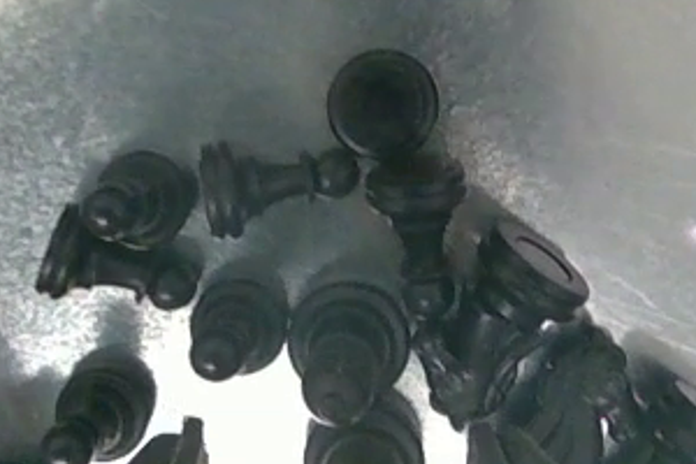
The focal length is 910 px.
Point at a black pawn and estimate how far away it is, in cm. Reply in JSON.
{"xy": [240, 184], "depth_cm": 13.8}
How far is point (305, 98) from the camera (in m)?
0.147
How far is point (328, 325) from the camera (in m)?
0.139
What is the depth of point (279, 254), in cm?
14.9
